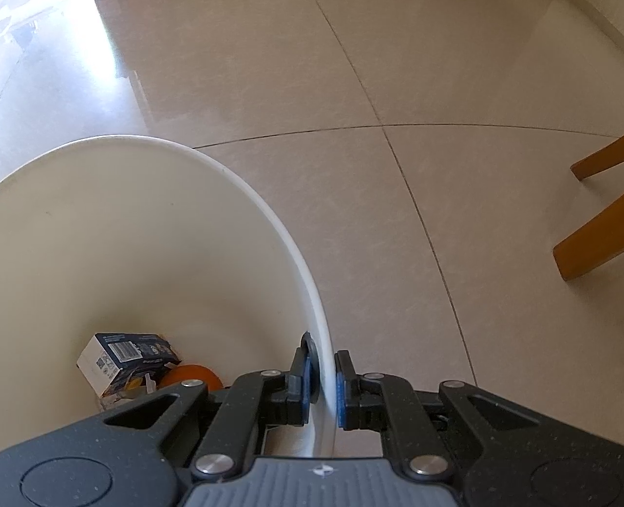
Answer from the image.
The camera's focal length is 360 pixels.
Give the depth of the white bucket near <140, 243> relative to the camera. It's about 200mm away.
Which is the closer of the two, the spot at <523, 56> or the spot at <571, 31>? Pretty sure it's the spot at <523, 56>.
Is distance camera to the spot at <107, 65> smaller than 900mm? Yes
How far from the camera would you say the spot at <577, 312> is? Maybe 423mm.
Which is closer to where the photo was taken from, the spot at <327, 136> or the spot at <515, 81>? The spot at <327, 136>, I think.
distance from camera to the spot at <368, 67>? Close to 592mm.
Measure the white bucket near <140, 243> to the spot at <571, 31>, straight line. About 1554mm, straight-line.
